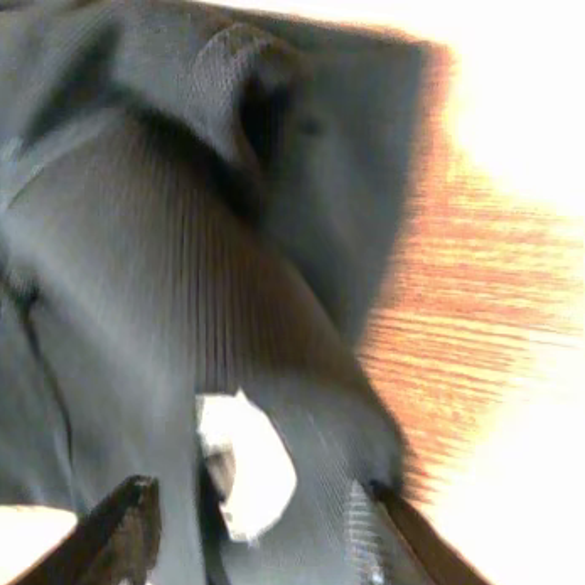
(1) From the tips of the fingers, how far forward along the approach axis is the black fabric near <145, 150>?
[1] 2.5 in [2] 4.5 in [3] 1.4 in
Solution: [1]
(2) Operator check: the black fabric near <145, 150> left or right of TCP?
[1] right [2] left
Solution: [2]
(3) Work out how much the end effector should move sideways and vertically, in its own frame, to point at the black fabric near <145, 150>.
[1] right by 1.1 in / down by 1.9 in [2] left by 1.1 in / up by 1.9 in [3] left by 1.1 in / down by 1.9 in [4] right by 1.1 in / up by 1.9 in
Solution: [2]
